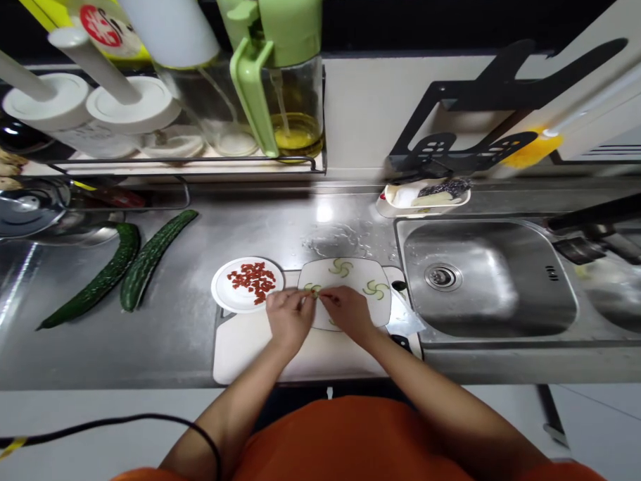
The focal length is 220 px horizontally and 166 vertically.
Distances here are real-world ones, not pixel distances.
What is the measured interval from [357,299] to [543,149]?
0.43m

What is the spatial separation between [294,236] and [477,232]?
55.7cm

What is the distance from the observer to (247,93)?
14.5 cm

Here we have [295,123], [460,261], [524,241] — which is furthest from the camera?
[460,261]

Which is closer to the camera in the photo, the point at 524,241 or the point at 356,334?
the point at 356,334

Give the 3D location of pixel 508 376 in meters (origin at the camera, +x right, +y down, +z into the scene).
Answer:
(0.350, 0.334, 0.447)

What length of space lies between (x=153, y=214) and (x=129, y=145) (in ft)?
1.22

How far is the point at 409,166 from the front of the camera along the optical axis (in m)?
0.38

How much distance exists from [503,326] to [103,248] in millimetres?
1049

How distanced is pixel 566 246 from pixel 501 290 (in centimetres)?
37.2

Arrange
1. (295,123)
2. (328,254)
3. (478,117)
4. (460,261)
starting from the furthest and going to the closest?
(460,261)
(328,254)
(478,117)
(295,123)

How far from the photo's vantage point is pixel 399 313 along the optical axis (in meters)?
0.47

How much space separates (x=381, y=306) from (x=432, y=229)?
0.39 meters

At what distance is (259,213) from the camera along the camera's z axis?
54.7 cm

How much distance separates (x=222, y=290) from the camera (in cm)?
46.6

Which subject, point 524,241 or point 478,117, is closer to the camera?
point 478,117

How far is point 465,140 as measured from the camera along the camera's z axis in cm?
38.0

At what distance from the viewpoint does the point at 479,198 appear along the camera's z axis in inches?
21.61

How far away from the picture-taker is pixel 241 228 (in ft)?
1.75

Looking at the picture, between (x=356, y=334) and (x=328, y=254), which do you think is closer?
(x=356, y=334)

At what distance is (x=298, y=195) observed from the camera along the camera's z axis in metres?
0.56

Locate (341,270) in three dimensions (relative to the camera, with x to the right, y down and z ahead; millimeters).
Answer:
(44, 83, 477)

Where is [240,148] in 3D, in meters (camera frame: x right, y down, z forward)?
(-0.104, -0.157, 0.277)
